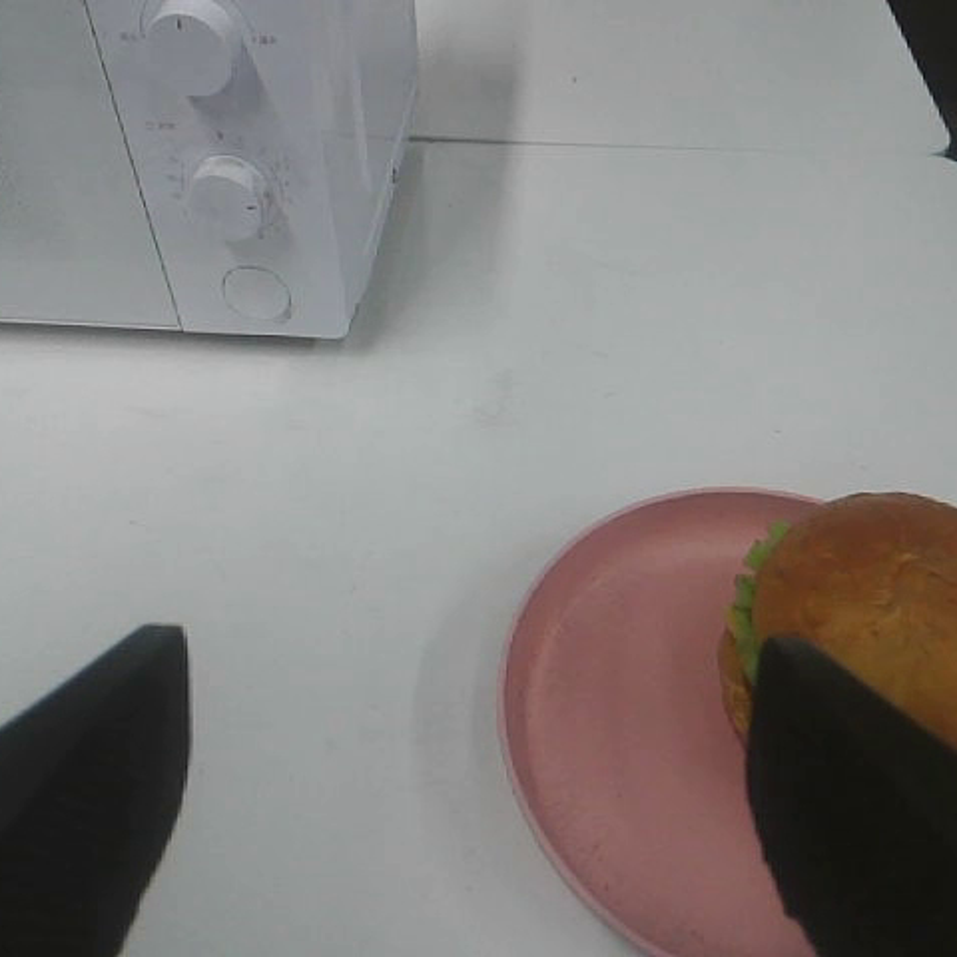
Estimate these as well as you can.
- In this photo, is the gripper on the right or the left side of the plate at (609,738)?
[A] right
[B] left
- [B]
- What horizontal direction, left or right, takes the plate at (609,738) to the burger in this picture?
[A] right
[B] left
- [A]
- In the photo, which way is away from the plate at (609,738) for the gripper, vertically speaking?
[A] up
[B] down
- [A]
